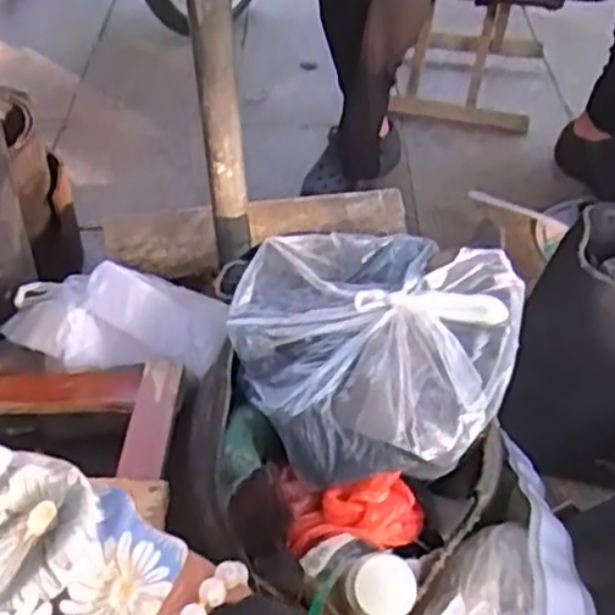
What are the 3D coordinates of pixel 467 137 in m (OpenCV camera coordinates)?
(0.258, -0.274, 1.305)

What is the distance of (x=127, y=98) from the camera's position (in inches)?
58.32

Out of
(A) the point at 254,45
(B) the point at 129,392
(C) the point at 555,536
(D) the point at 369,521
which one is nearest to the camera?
(D) the point at 369,521

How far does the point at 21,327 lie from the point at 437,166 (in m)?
0.728

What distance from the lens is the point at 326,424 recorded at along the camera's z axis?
0.599m

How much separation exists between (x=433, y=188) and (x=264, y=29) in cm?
54.5

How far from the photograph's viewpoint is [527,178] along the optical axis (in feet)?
4.045

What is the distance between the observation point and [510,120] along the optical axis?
1316 millimetres

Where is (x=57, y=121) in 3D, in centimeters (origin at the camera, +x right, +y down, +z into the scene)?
(-44.7, -33.3, 144.1)

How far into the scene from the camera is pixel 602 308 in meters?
0.728

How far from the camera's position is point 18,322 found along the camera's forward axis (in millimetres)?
745

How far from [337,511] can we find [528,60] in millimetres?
1059

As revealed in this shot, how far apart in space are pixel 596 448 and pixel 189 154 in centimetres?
86.1

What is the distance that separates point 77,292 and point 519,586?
45.6 cm

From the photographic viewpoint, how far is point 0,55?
172.0cm

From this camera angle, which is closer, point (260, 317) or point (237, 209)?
point (260, 317)

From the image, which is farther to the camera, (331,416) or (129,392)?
(129,392)

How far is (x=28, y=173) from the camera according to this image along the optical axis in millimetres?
1003

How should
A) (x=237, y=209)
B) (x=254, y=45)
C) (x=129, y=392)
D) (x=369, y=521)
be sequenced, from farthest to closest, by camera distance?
(x=254, y=45) > (x=237, y=209) > (x=129, y=392) > (x=369, y=521)

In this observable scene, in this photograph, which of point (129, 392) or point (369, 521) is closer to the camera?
point (369, 521)

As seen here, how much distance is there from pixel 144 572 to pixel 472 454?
0.420 meters

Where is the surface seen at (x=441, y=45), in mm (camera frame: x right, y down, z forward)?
(237, -465, 1440)

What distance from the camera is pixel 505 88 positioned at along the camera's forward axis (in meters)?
1.375
